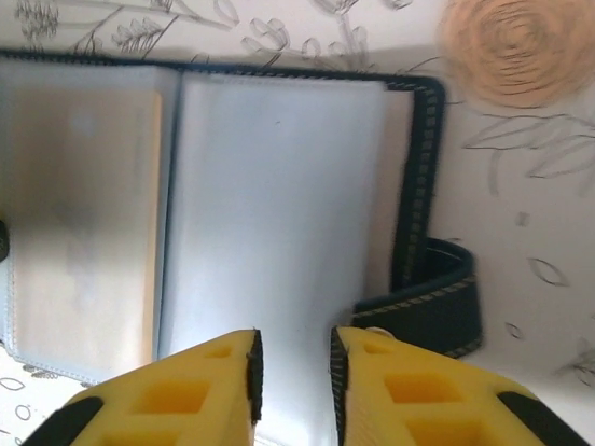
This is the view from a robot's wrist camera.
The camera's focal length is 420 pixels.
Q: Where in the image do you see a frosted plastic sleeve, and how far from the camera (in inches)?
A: (x=278, y=209), 4.2 inches
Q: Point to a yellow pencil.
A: I don't see any yellow pencil in this image.
